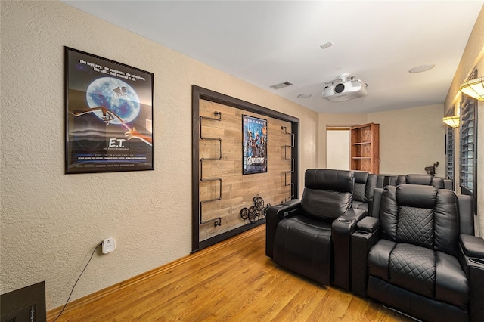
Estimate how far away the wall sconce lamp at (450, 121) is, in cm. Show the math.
Edges: (442, 121), (459, 121)
Physical size ≈ 23.8 cm
Apparent size = 459 - 442 = 17 px
Focal length ≈ 210 px
Depth = focal length × physical size / apparent size = 210 × 23.8 / 17 = 294.0 cm
